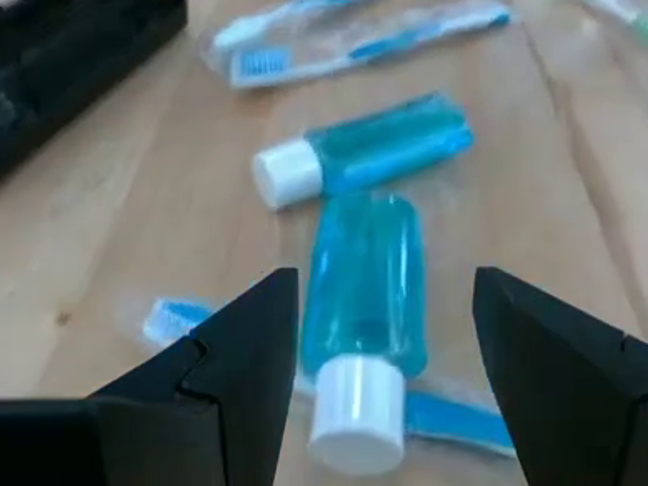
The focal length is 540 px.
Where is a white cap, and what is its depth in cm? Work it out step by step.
Location: (357, 426)
Edges: (315, 415), (402, 415)
Size in the image = 402 - 315 = 87 px
Physical size ≈ 2.1 cm
Distance = focal length × physical size / size in the image = 540 × 2.1 / 87 = 13.0 cm
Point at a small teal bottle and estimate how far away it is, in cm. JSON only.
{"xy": [357, 153], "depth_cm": 21.1}
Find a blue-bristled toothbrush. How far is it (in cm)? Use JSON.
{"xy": [265, 67], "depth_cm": 26.3}
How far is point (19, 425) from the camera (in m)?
0.036
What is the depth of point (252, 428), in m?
0.071
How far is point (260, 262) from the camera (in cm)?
19.2
